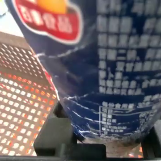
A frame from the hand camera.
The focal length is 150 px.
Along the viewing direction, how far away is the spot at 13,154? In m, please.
0.231
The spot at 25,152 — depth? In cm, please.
22.8
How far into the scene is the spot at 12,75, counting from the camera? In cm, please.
28.4
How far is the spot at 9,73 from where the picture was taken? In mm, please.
286
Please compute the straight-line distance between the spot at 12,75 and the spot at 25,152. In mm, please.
138
